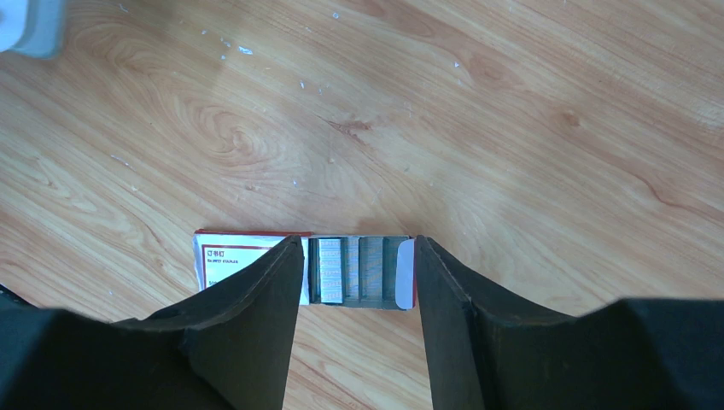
Question: In 3D, how far are the fingertips from the staple box seen at (224, 256)? Give it in m.
Answer: 0.095 m

